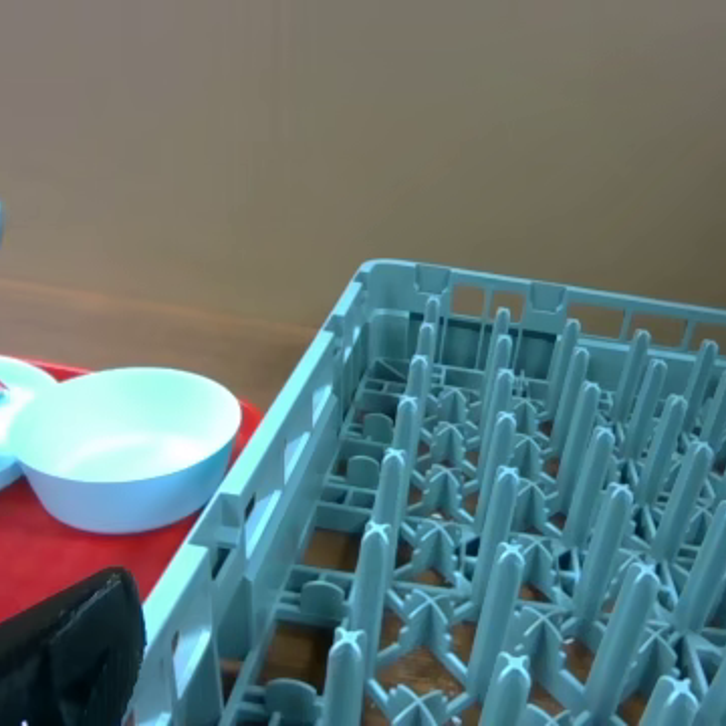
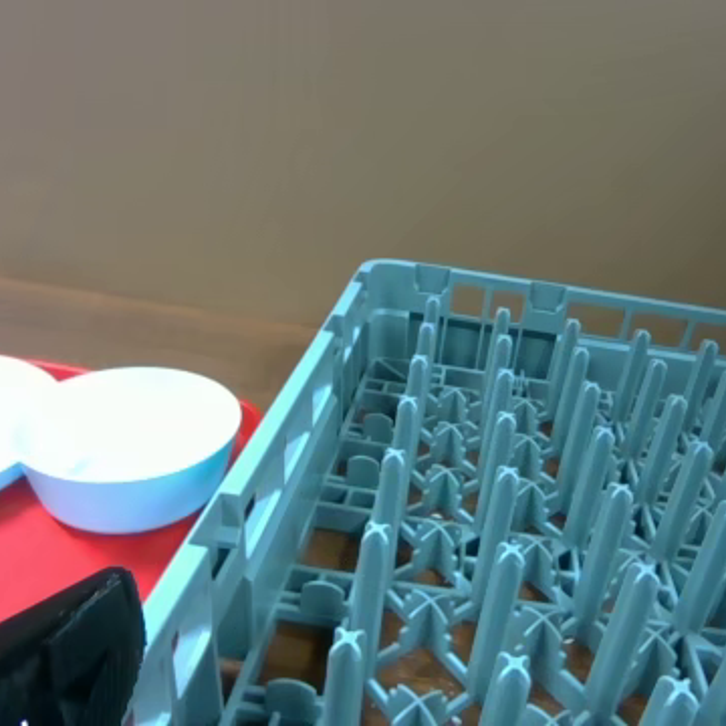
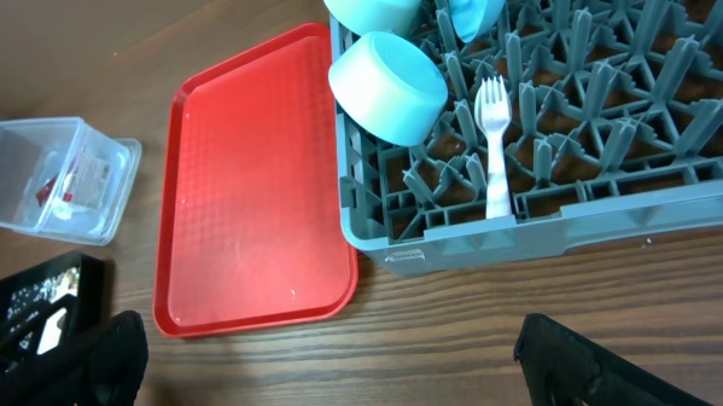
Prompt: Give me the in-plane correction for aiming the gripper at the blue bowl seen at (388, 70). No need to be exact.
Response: 0.04 m to the right, 0.02 m up

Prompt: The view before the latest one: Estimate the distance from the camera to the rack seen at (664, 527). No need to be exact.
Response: approx. 0.37 m

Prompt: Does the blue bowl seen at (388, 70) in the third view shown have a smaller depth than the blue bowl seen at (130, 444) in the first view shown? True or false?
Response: true

